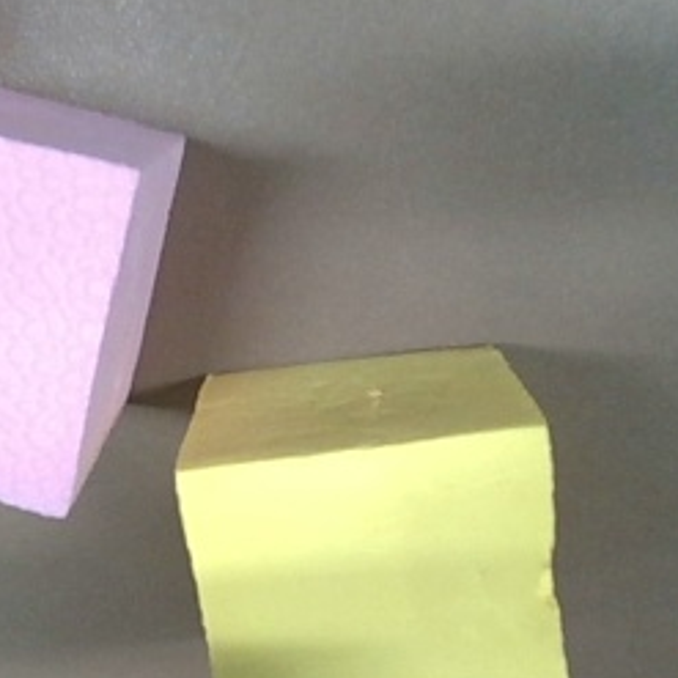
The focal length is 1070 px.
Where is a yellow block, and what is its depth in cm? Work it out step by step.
Pixel: (369, 498)
Opposite edges: (197, 572), (552, 535)
Size in pixels = √((552 − 197)² + (572 − 535)²) = 357 px
True size ≈ 6.1 cm
Distance from the camera = focal length × true size / size in pixels = 1070 × 6.1 / 357 = 18.3 cm
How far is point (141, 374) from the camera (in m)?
0.237
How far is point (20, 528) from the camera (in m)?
0.252
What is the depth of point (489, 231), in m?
0.221
